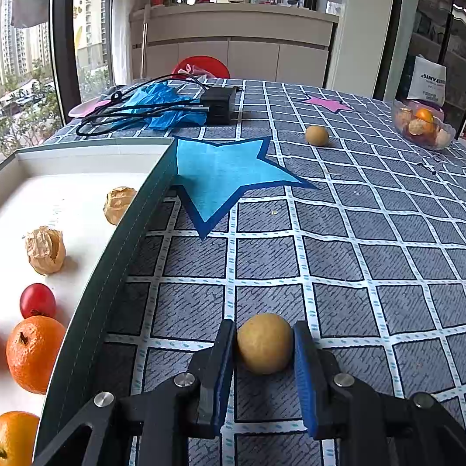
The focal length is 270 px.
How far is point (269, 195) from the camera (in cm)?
20.4
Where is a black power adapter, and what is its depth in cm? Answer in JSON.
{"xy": [219, 99], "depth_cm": 27.9}
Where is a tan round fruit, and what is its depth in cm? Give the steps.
Location: (265, 337)
Edges: (265, 313), (265, 374)
Span in pixels = 374 - 313 = 61 px
Real span ≈ 2.6 cm
Distance from the camera = focal length × real span / span in pixels = 270 × 2.6 / 61 = 11.5 cm
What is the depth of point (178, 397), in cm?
6.9
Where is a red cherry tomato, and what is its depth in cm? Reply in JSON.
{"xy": [37, 300], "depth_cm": 10.2}
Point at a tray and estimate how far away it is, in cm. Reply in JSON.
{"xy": [56, 185], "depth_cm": 19.4}
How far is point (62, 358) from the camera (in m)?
0.08
